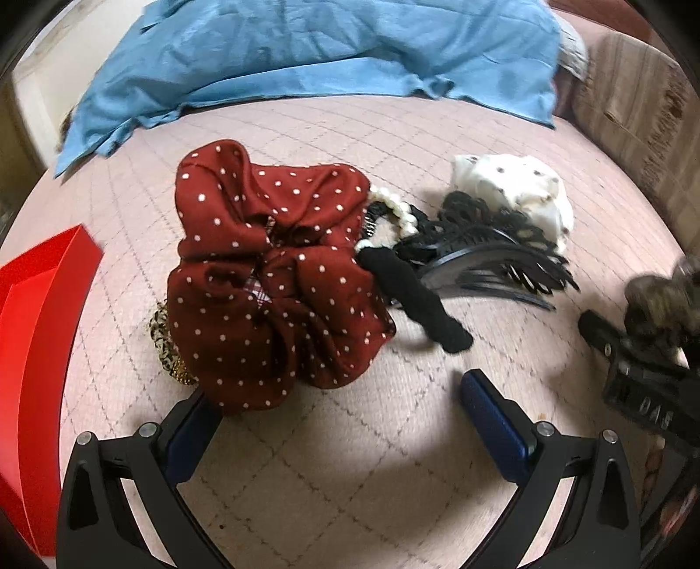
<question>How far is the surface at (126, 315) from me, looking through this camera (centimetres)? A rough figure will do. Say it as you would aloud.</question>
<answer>twelve centimetres</answer>
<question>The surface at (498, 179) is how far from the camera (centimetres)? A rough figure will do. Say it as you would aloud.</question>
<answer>eleven centimetres</answer>
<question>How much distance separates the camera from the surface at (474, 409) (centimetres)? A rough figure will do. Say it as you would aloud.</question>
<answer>nine centimetres</answer>
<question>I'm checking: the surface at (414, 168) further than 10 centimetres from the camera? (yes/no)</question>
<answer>yes</answer>
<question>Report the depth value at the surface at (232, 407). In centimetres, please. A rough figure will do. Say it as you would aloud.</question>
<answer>eight centimetres</answer>
